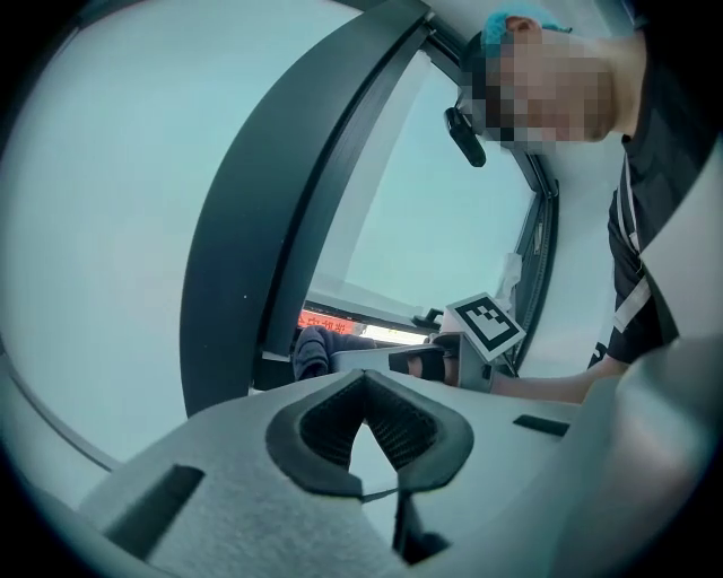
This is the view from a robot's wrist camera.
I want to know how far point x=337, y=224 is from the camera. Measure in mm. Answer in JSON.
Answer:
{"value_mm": 348}
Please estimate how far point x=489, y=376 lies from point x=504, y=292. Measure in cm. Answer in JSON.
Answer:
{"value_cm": 69.3}
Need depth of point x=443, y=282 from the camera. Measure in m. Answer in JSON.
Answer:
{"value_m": 0.509}
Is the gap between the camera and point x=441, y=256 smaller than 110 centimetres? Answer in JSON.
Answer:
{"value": true}
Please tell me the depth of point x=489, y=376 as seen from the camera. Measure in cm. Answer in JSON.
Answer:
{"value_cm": 10.6}
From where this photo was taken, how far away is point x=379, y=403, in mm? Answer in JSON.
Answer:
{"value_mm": 84}
